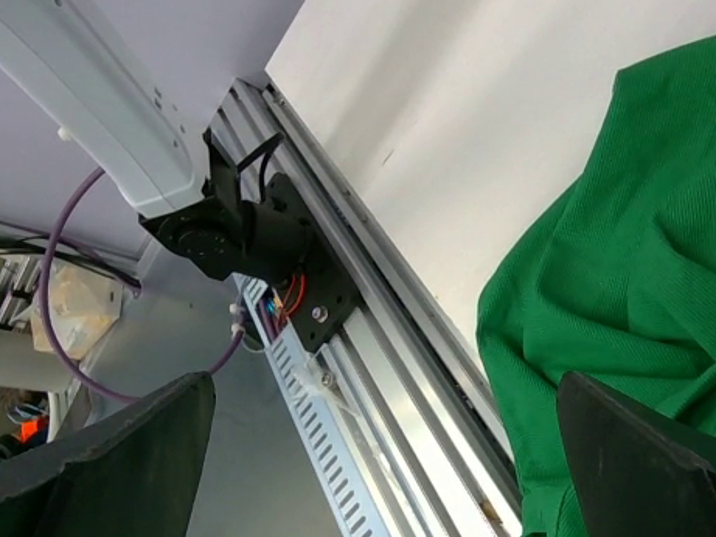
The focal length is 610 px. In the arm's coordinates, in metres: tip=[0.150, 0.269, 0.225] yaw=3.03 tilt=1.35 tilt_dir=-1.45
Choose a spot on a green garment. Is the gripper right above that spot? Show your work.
Green garment: pixel (704, 270)
Spot straight below the gripper: (695, 461)
Gap right in the image ≈ 0.032 m
Gap up in the image ≈ 0.077 m
Image right, in the arm's axes = (cos(yaw), sin(yaw)) = (cos(3.03), sin(3.03)) = (-0.994, 0.111)
Image up, in the arm's axes = (-sin(yaw), cos(yaw)) = (-0.111, -0.994)
Move = gap right * image right + gap up * image up = 0.032 * (-0.994, 0.111) + 0.077 * (-0.111, -0.994) = (-0.040, -0.073) m
New position = tip + move = (0.150, 0.269) + (-0.040, -0.073) = (0.110, 0.196) m
Distance to move = sqrt((-0.040)^2 + (-0.073)^2) = 0.083 m
Lined up (within 0.02 m)? 0.083 >= 0.02, so no
